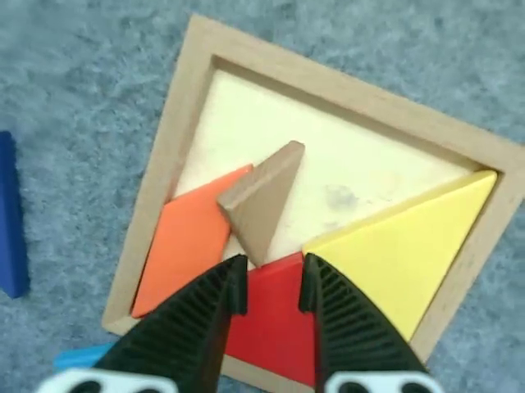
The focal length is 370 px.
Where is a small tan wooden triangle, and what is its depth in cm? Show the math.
Location: (262, 201)
Edges: (230, 187), (284, 206)
Apparent size = sqrt((284 - 230)^2 + (206 - 187)^2) = 57 px
Real size: about 2.0 cm
Depth = focal length * real size / apparent size = 370 * 2.0 / 57 = 13.0 cm
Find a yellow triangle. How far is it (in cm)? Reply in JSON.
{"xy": [410, 255], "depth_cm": 12.7}
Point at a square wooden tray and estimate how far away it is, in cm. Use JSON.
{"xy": [344, 101], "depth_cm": 11.7}
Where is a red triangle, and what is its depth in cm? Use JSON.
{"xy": [275, 320], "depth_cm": 13.7}
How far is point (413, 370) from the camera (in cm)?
7.8
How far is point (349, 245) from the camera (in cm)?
12.8
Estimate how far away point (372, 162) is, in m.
0.127
